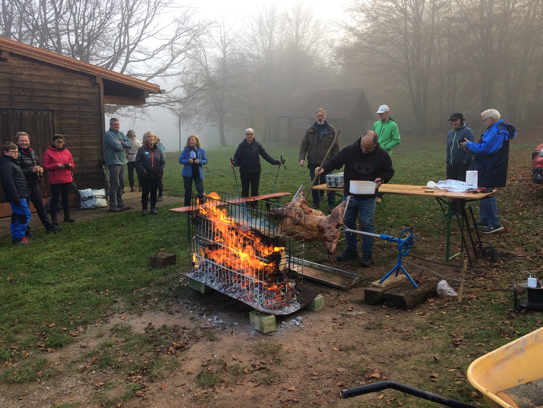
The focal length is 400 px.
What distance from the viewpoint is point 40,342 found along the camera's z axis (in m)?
4.35

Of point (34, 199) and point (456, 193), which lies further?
point (34, 199)

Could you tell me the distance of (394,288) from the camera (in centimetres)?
519

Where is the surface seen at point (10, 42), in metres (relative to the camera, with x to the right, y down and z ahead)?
(-5.85, -3.62, 8.98)

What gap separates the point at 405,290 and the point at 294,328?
156cm

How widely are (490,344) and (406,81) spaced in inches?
1373

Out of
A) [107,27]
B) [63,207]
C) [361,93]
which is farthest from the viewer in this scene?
[361,93]

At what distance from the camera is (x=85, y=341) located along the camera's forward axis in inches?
173

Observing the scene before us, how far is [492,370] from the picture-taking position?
2804 mm

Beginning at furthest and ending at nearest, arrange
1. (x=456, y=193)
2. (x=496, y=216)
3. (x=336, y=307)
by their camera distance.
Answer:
1. (x=496, y=216)
2. (x=456, y=193)
3. (x=336, y=307)

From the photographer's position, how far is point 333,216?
559cm

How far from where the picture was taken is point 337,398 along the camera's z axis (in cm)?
338

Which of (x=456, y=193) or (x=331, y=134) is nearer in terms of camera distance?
(x=456, y=193)

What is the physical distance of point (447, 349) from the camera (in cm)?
392

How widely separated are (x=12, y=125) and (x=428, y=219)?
32.1ft

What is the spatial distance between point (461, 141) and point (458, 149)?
0.18 metres

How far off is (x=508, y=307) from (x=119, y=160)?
9.24 meters

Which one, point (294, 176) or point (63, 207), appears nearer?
point (63, 207)

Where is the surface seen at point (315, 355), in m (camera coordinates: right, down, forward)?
(0.44, 1.51, 4.02)

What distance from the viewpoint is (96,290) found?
5647 millimetres

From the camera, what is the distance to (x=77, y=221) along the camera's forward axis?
9302 mm

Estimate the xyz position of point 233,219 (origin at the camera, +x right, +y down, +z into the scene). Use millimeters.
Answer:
(-497, 199, 5186)

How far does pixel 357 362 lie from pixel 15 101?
9.68 metres
